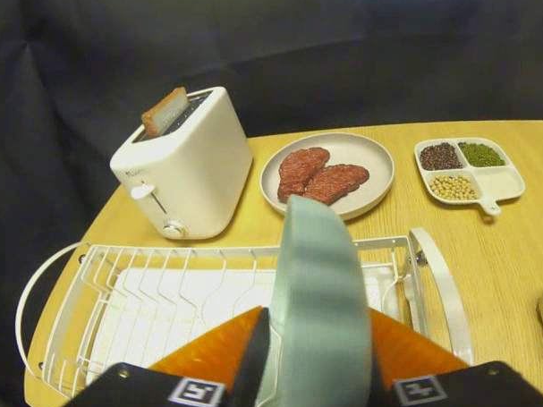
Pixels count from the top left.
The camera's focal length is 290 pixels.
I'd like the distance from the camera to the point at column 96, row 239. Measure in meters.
Roughly 0.492 meters.
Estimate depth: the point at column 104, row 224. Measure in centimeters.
Roughly 52.0 centimeters.
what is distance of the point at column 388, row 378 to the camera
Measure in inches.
Roughly 3.0 inches.
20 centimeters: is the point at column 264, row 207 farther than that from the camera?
Yes.
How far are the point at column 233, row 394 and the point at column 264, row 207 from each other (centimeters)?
Roughly 36.2 centimeters.
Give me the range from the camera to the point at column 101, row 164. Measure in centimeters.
Roughly 81.2 centimeters.
